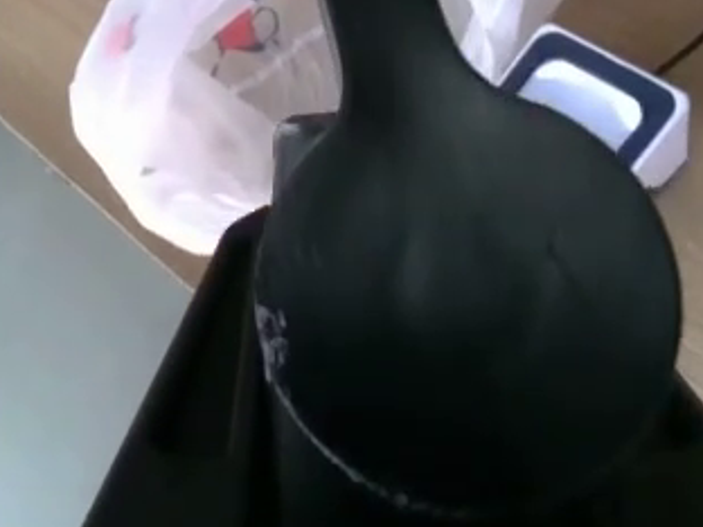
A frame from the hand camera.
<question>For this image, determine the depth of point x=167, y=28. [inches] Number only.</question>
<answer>17</answer>
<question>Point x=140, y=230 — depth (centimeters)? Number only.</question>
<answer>53</answer>
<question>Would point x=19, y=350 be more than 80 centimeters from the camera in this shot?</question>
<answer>yep</answer>
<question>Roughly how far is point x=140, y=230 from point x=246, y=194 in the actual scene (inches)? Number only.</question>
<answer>4</answer>
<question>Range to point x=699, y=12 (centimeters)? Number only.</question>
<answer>45</answer>
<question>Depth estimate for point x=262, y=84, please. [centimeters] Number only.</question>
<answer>53</answer>
